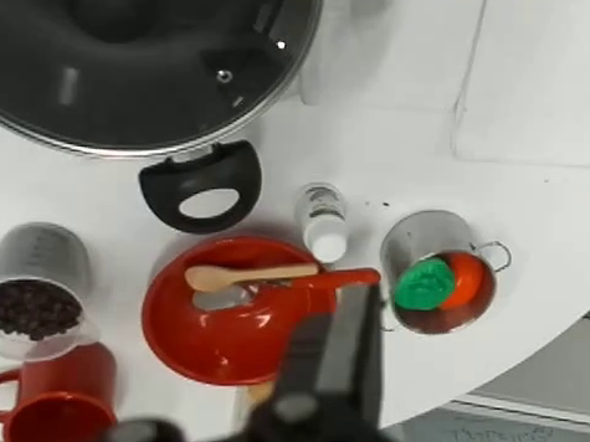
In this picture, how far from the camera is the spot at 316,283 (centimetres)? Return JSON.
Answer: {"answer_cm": 73.8}
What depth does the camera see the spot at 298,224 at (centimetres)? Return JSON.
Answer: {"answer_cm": 77.1}
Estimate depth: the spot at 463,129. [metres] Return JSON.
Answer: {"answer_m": 0.754}
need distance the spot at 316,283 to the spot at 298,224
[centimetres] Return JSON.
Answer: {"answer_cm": 5.9}
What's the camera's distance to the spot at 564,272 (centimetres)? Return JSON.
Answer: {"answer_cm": 84.6}
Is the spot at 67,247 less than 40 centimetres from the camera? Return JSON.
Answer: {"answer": false}
